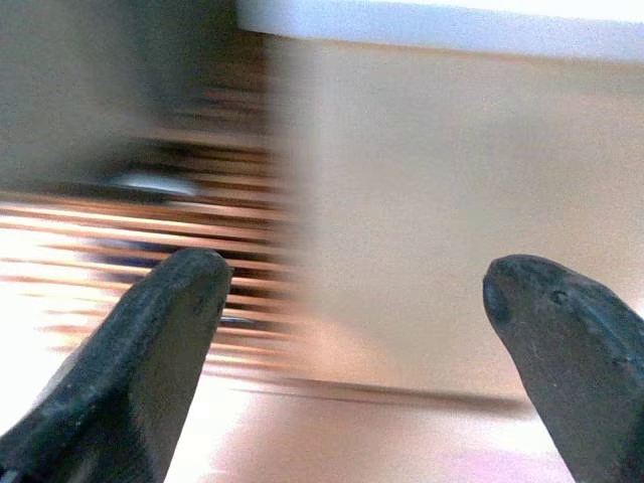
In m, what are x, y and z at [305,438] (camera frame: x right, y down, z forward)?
(-0.037, 0.425, 0.833)

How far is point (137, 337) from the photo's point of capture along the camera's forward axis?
6.3cm

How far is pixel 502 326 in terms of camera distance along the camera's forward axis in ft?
0.317

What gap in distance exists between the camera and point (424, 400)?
791mm

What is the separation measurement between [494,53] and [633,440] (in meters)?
0.336

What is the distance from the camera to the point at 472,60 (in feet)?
1.105

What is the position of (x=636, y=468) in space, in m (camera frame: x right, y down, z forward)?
(0.047, 0.035, 0.061)

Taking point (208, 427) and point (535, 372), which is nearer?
point (535, 372)

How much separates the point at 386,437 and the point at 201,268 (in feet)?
2.854

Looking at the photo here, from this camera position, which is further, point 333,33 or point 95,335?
point 333,33

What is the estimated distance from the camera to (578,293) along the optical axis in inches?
2.82

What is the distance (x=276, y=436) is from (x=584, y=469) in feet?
2.836

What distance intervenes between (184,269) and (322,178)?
0.365m

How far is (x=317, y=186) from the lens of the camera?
44.7 centimetres

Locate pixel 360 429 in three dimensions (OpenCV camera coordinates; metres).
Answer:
(0.079, 0.411, 0.843)

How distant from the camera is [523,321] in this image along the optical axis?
0.086m

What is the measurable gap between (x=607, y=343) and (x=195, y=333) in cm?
7.3

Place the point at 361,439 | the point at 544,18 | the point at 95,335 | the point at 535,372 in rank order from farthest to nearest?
the point at 361,439, the point at 544,18, the point at 535,372, the point at 95,335

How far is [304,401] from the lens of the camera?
2.889 ft

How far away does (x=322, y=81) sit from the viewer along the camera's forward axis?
0.366m

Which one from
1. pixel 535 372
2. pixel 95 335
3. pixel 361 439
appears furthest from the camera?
pixel 361 439

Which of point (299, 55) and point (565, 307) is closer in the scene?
point (565, 307)

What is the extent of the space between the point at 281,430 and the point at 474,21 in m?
0.809
